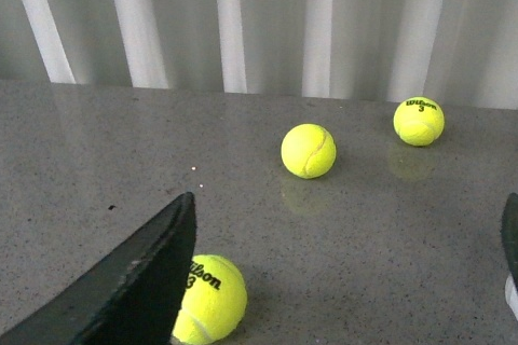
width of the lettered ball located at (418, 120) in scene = 7 cm.
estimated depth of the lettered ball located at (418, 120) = 57 cm.
